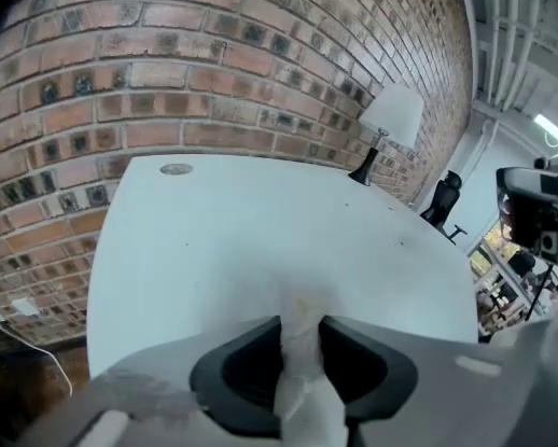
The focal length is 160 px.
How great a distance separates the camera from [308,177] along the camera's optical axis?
1.351 ft

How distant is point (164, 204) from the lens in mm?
187

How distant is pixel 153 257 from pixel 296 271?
135mm

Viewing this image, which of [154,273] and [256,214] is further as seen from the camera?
[256,214]

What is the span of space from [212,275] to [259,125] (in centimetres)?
39.3

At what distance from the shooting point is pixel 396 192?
1.214 m

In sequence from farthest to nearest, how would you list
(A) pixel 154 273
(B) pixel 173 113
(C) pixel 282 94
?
(C) pixel 282 94
(B) pixel 173 113
(A) pixel 154 273

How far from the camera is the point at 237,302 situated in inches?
4.69

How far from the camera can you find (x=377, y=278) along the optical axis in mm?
175

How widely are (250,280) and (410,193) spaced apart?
209.4 centimetres

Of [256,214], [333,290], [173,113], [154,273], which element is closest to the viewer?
[154,273]

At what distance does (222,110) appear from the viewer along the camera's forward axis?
1.065ft

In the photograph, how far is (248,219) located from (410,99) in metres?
0.591

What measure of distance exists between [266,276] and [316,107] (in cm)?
50.0

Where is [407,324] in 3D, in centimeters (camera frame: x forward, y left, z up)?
(12.7, -14.0, -11.1)

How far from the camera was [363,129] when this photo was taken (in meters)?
0.573

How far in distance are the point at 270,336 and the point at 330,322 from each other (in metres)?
0.038

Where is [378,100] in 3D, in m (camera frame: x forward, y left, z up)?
(0.401, -0.307, 0.405)

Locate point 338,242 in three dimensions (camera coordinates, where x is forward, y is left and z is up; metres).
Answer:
(0.212, -0.082, -0.026)

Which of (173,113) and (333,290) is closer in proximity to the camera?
(333,290)

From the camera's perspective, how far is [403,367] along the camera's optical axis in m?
0.036

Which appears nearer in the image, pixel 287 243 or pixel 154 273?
pixel 154 273

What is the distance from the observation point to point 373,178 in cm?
85.7
